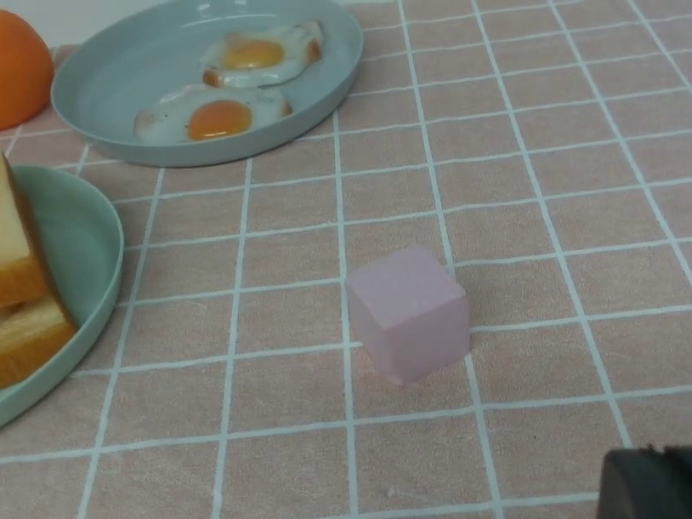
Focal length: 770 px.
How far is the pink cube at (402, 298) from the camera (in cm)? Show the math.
True span ≈ 4.7 cm
Opposite edges: (383, 257), (436, 369)
Span in the image = √((436 - 383)² + (369 - 257)²) = 124 px
Distance from the camera = focal length · true span / span in the image = 770 · 4.7 / 124 = 29.2 cm
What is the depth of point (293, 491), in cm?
26.7
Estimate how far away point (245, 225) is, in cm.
37.7
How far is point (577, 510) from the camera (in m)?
0.25
